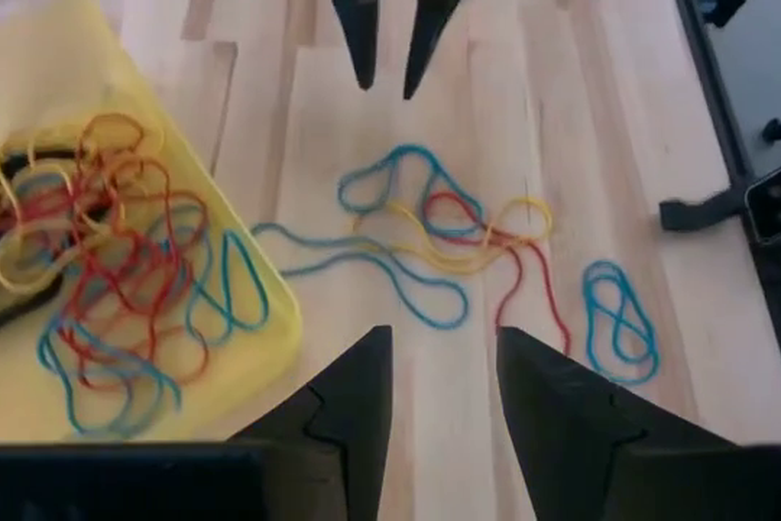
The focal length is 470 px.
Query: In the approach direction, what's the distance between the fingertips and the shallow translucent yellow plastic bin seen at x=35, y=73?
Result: 25.8 cm.
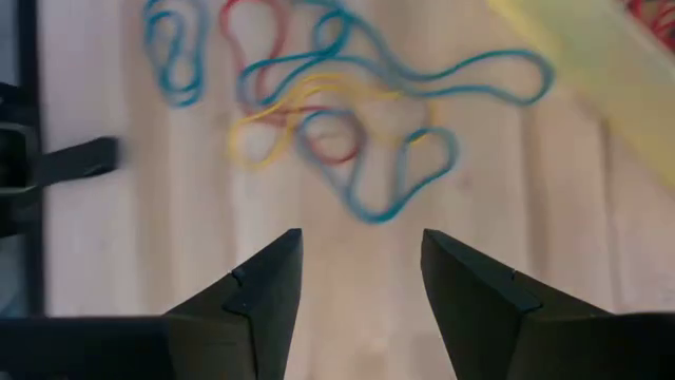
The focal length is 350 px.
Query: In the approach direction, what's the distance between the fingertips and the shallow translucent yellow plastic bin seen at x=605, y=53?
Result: 7.7 cm.
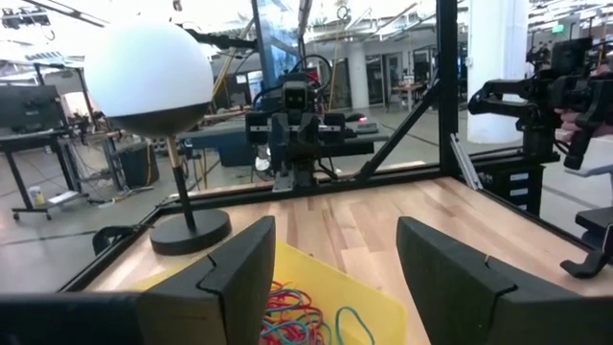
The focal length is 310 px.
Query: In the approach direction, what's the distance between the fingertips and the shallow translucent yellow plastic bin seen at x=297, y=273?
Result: 18.9 cm.
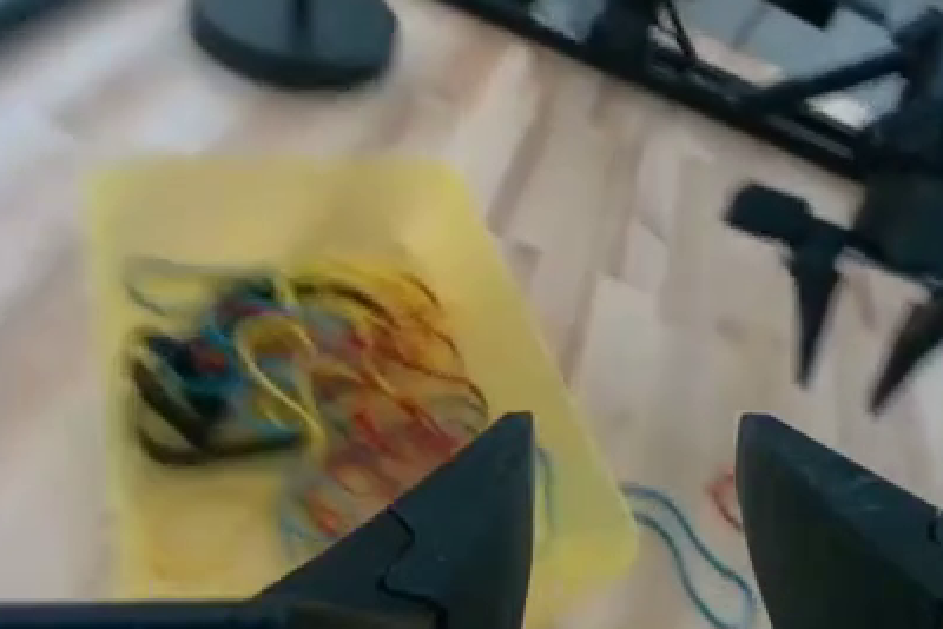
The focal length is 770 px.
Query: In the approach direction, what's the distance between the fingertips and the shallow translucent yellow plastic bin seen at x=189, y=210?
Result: 29.7 cm.
